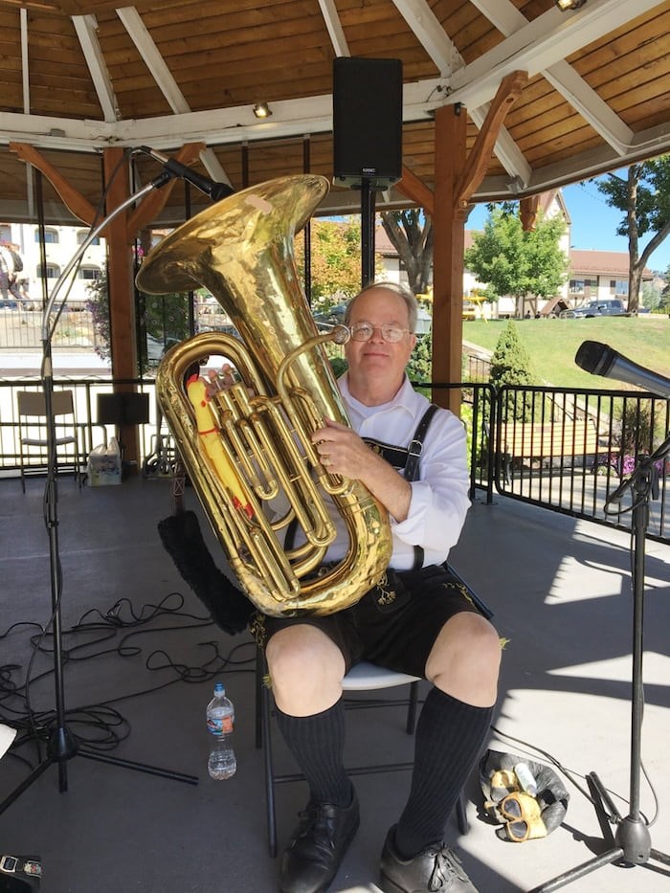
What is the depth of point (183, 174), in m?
1.639
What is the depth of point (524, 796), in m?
1.733
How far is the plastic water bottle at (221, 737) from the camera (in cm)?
198.3
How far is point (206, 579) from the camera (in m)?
1.770
